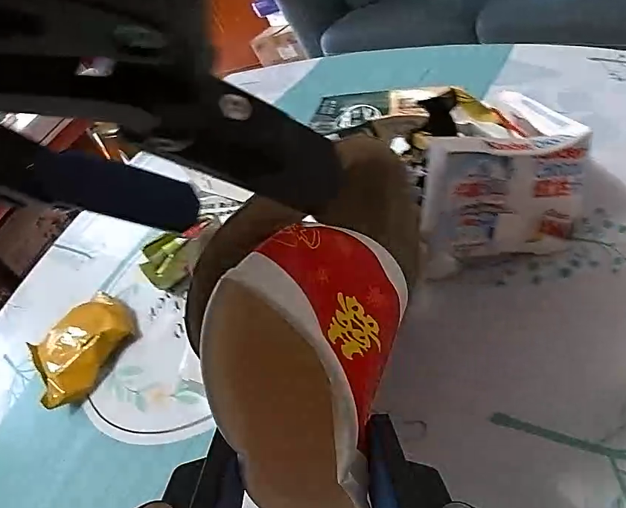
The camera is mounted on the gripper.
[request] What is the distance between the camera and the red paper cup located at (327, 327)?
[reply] 4.1 inches
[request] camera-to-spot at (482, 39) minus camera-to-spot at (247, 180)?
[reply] 44.2 inches
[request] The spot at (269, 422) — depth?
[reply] 4.1 inches
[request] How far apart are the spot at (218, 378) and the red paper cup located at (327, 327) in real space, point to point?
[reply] 1.2 inches
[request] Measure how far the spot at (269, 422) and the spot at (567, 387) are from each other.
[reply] 4.1 inches
